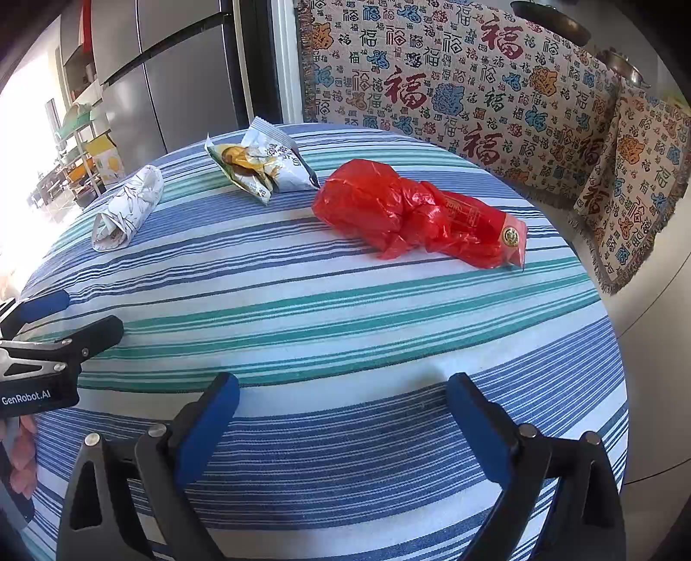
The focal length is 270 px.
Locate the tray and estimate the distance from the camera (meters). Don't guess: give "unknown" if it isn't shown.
unknown
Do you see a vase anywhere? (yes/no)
no
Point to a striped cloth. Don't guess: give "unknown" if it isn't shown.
345,310
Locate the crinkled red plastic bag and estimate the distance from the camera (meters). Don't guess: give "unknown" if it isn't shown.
413,215, 0.136 m
